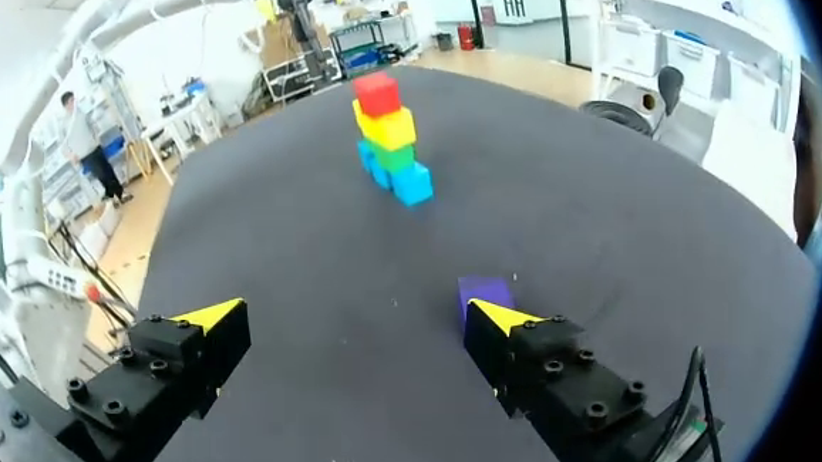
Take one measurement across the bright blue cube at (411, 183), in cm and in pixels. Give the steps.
True size ≈ 3.7 cm
Edge pixels: (405, 168), (420, 202)
Size in pixels = √((420 - 405)² + (202 - 168)²) = 37 px
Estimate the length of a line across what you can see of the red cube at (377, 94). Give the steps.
True size ≈ 3.7 cm
Edge pixels: (359, 100), (397, 88)
Size in pixels = √((397 - 359)² + (100 - 88)²) = 40 px
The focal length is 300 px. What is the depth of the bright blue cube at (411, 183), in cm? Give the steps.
Depth = focal length × true size / size in pixels = 300 × 3.7 / 37 = 30.0 cm
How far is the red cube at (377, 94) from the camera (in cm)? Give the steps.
Depth = focal length × true size / size in pixels = 300 × 3.7 / 40 = 27.8 cm
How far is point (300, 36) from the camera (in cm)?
231.4
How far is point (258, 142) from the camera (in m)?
0.581
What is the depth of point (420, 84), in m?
0.624
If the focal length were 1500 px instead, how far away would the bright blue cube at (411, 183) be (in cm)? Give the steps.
Depth = focal length × true size / size in pixels = 1500 × 3.7 / 37 = 150.0 cm
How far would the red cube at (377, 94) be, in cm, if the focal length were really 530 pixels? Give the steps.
Depth = focal length × true size / size in pixels = 530 × 3.7 / 40 = 49.0 cm
